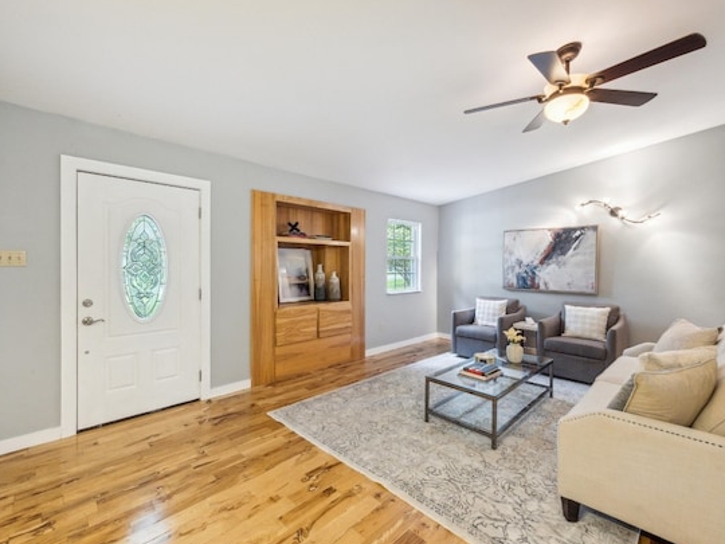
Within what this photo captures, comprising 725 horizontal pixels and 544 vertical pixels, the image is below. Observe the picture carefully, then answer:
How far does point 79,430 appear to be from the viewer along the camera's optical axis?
2553 mm

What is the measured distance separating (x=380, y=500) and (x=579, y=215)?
14.7 feet

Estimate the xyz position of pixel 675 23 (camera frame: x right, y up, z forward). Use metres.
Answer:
(1.93, 1.53, 2.14)

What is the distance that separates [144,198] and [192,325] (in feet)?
4.02

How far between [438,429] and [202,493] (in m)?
1.73

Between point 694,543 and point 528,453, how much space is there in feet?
3.21

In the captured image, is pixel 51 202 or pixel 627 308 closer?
pixel 51 202

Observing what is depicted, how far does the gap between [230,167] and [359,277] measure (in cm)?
220

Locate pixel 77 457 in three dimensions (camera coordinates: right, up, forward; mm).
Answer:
(-1976, -1280, 2249)

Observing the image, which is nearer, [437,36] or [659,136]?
[437,36]

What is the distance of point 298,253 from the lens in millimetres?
4384

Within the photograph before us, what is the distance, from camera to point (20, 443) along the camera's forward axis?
230cm

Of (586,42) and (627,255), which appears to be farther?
(627,255)

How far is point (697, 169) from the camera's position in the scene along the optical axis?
4.00 meters

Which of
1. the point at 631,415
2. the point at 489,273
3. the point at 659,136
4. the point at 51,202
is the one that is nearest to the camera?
the point at 631,415

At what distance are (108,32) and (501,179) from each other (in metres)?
4.65

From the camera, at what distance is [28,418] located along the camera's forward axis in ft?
7.68

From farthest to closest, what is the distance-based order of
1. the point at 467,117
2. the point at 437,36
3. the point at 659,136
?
the point at 659,136 > the point at 467,117 > the point at 437,36

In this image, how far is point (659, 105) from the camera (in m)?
3.22

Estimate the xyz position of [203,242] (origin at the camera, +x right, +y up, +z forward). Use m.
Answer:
(-1.55, 0.29, 3.19)

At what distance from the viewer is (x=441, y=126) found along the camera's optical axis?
3.14 metres

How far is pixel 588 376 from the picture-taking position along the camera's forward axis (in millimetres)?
3789

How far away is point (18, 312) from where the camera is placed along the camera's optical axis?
2.29 meters
